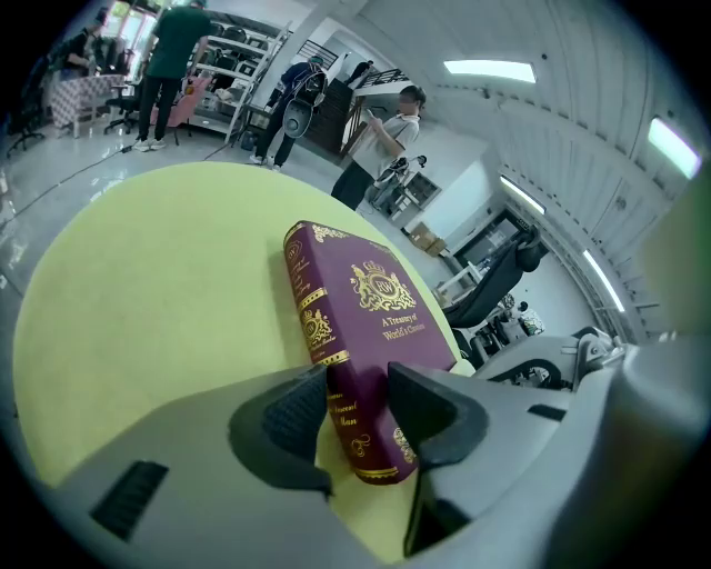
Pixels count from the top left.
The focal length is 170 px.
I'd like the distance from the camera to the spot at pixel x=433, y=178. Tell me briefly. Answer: From where the picture was taken, the spot at pixel x=433, y=178 is about 3.14m away.
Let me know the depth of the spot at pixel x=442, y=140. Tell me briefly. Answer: The spot at pixel x=442, y=140 lies at roughly 2.92m from the camera.
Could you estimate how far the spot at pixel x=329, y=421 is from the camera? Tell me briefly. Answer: Measured from the camera, the spot at pixel x=329, y=421 is 0.10m away.
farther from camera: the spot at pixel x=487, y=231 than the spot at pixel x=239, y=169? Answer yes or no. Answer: yes
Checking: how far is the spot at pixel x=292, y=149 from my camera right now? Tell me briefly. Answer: The range from the camera to the spot at pixel x=292, y=149 is 2.52m.
